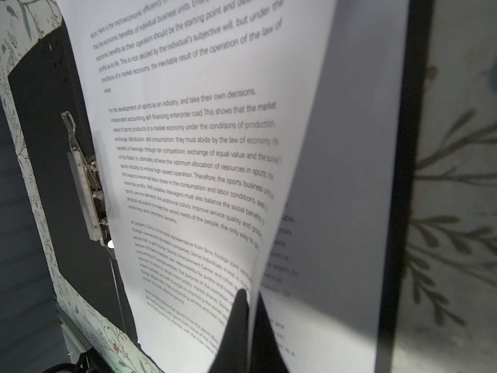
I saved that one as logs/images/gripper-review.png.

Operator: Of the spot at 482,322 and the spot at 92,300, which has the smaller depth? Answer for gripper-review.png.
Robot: the spot at 482,322
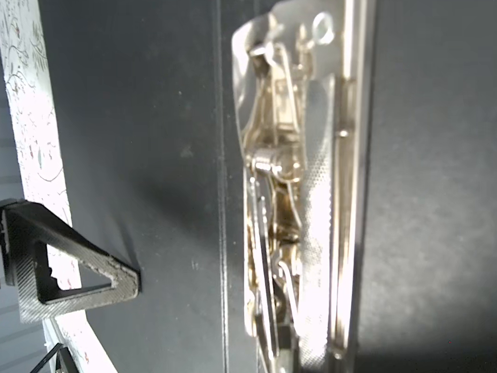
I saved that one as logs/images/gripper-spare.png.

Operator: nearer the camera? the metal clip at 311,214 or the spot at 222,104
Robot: the metal clip at 311,214
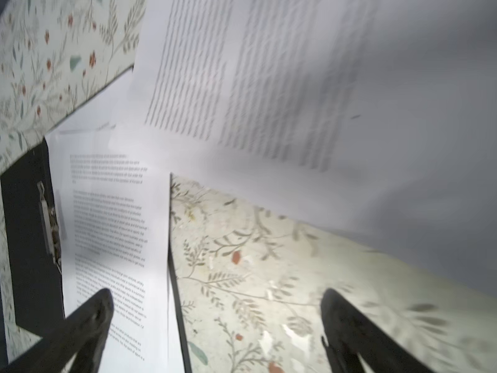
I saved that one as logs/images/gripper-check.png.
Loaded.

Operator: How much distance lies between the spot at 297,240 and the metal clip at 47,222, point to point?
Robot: roughly 33.0 centimetres
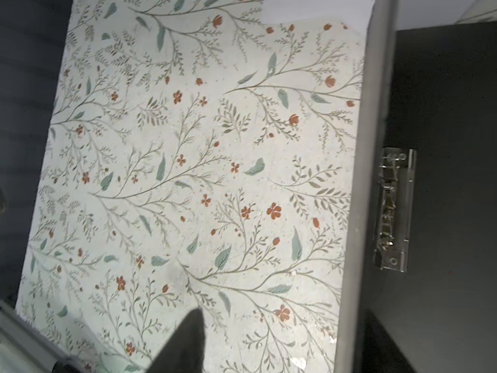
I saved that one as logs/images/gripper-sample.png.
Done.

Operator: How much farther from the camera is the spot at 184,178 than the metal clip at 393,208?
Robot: roughly 13.8 centimetres
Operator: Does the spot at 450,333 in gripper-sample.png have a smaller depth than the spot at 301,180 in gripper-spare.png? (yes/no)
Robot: no
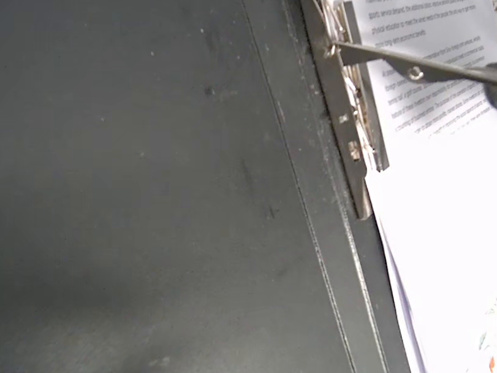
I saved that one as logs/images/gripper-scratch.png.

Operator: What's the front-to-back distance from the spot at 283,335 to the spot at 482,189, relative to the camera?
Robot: roughly 14.7 centimetres
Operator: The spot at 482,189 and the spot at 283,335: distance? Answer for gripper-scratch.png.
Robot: roughly 21.6 centimetres
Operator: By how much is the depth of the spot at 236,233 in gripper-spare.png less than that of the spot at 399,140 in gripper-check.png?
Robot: 2.1 centimetres
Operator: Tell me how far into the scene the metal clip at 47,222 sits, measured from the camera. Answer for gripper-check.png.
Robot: roughly 25.5 centimetres
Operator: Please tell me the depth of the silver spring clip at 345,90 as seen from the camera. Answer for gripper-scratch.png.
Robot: roughly 18.1 centimetres
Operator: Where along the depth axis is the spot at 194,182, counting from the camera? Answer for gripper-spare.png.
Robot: roughly 11.8 centimetres
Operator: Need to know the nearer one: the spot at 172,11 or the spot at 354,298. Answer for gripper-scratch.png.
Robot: the spot at 172,11
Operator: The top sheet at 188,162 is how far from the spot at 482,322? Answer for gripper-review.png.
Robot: roughly 13.2 centimetres
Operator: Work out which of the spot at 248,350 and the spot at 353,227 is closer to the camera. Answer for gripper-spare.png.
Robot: the spot at 353,227
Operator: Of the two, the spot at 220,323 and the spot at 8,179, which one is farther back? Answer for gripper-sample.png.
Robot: the spot at 8,179
